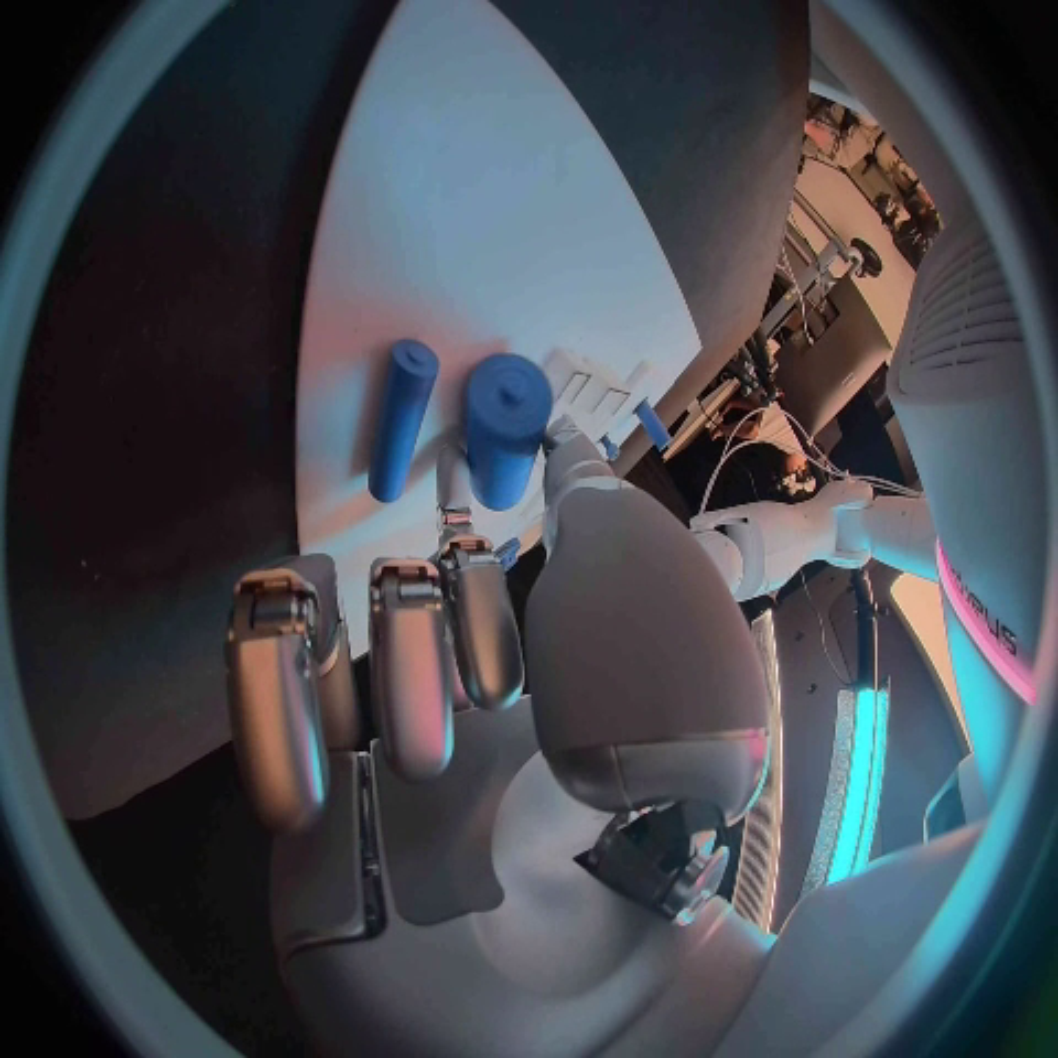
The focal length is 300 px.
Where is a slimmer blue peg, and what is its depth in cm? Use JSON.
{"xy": [404, 417], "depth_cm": 7.9}
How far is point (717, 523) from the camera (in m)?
0.37
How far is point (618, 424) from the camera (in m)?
0.27
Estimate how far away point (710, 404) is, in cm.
146.0
